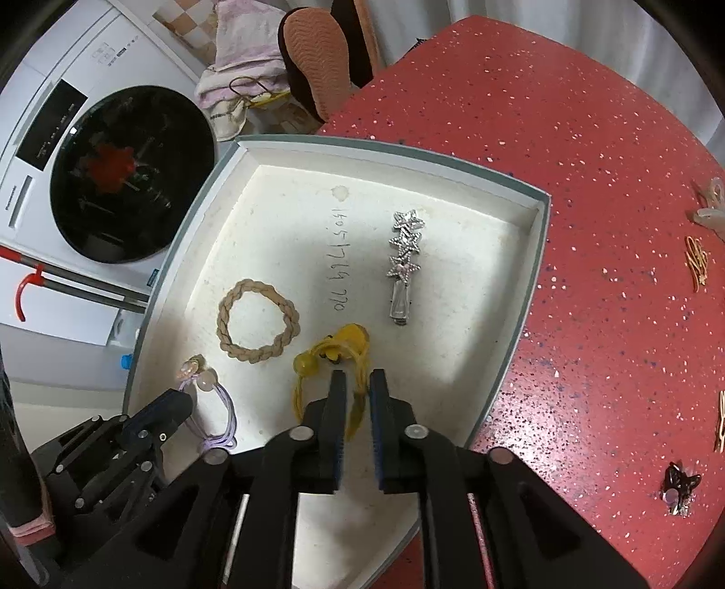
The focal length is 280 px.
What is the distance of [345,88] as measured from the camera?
365 millimetres

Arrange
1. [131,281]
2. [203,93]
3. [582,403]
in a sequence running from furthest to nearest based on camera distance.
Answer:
1. [131,281]
2. [203,93]
3. [582,403]

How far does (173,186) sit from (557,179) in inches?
32.59

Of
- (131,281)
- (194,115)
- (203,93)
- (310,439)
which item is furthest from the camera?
(131,281)

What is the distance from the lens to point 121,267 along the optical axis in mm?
597

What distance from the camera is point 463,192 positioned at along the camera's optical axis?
133 mm

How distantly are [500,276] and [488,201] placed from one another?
4.0 cm

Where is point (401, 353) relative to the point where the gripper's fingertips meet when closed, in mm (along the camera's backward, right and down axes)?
(-8, 22, -15)

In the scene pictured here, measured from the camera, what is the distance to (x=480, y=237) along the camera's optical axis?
0.138m

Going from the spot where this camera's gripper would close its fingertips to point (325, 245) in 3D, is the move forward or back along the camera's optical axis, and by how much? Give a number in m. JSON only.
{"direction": "forward", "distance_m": 0.032}

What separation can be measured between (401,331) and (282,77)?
543mm

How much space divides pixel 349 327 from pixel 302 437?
76mm

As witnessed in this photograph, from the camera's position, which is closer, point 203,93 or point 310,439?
point 310,439

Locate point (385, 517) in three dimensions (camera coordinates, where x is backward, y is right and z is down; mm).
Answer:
(-122, 17, 114)

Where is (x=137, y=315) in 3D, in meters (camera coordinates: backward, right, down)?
(-0.732, -0.731, 0.019)

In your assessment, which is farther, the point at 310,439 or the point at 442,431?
the point at 442,431

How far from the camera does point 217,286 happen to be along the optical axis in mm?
183

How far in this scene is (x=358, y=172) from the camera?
160 mm

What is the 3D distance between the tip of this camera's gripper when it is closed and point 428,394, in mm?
35

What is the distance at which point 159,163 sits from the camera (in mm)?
518

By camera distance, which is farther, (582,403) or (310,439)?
(582,403)

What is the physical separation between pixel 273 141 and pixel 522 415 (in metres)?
0.224

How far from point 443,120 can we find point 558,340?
167mm

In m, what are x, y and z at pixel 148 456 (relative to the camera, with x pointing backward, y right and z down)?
(-0.109, -0.116, 0.082)

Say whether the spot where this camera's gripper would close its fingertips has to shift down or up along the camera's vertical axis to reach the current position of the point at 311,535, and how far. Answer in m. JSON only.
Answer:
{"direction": "down", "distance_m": 0.103}

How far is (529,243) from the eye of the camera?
0.123 metres

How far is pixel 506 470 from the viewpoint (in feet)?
0.179
